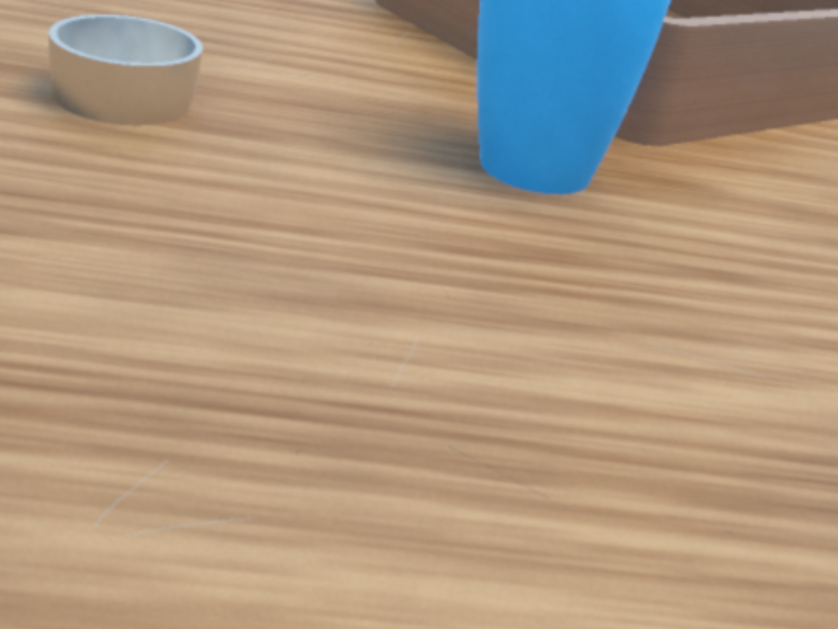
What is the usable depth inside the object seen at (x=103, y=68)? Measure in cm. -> 1.2
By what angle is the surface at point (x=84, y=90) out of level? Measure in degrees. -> 83
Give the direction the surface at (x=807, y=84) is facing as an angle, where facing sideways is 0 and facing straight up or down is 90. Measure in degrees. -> 0
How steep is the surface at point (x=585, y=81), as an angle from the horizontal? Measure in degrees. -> 81
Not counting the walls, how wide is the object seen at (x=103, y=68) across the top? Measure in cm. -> 3.4
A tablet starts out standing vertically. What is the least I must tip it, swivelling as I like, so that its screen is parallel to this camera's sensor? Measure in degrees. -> 29
